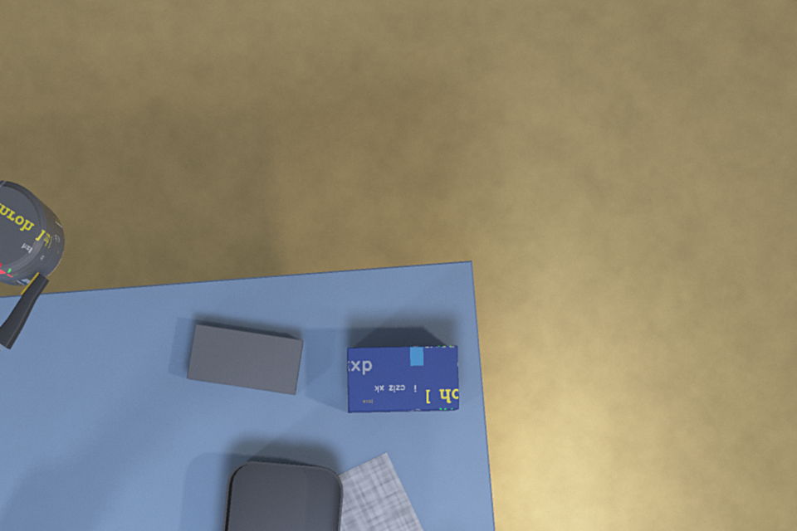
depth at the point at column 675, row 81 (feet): 9
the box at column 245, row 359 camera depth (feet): 6
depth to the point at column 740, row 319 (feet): 9
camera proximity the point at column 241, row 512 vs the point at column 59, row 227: point at column 59, row 227
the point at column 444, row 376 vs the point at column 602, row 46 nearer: point at column 444, row 376
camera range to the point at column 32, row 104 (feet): 9
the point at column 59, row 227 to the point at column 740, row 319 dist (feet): 5
